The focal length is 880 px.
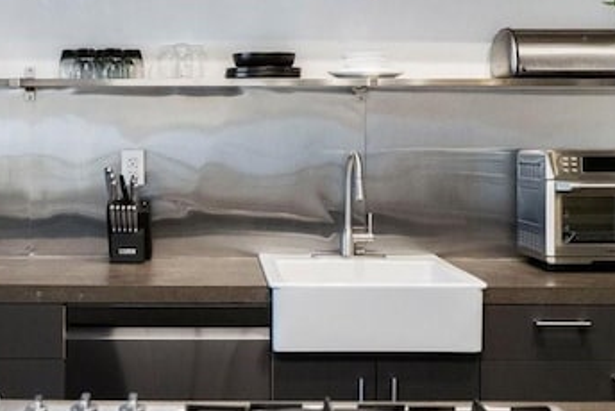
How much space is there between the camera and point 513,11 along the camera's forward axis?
3.54 meters

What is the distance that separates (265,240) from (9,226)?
99 centimetres

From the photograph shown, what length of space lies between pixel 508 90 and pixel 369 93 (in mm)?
545

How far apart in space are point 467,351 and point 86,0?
1896 mm

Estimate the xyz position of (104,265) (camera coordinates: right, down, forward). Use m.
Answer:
(-0.73, 0.22, 3.13)

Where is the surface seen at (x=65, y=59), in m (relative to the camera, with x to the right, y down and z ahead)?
(-0.91, -0.54, 3.21)

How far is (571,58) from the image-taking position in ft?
10.8

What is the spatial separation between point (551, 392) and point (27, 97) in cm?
212

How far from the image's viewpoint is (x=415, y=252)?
351 cm

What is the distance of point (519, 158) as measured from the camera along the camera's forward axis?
11.3 feet

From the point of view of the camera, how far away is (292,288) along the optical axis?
2.70 metres

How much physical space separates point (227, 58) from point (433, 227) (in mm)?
1037

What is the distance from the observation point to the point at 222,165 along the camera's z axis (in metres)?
3.41

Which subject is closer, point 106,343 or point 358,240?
point 106,343

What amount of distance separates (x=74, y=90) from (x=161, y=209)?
1.88ft

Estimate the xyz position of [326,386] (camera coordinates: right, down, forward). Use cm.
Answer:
(5, 55, 273)

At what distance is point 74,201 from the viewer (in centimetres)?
335

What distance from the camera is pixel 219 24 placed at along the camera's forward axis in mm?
3398

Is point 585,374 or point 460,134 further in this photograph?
point 460,134

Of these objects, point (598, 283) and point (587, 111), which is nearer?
point (598, 283)

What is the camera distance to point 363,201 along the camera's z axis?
11.4 feet
